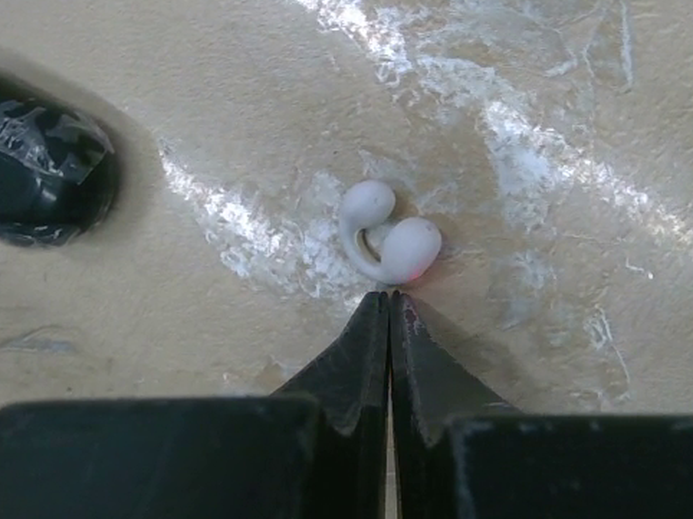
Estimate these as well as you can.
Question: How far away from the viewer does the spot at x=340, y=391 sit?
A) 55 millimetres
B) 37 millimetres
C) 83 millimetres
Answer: C

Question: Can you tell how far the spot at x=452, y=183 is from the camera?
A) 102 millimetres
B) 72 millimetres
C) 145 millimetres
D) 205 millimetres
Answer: C

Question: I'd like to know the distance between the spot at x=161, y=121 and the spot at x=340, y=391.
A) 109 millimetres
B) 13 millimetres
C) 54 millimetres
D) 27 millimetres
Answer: A

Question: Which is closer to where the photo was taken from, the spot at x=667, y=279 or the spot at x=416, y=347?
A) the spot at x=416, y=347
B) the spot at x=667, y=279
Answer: A

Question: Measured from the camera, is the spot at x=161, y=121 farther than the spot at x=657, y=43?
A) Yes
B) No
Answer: A

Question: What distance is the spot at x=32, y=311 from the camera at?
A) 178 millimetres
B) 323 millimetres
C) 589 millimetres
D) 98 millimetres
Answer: A

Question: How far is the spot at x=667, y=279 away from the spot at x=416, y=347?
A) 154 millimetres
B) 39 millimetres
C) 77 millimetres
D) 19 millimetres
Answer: C

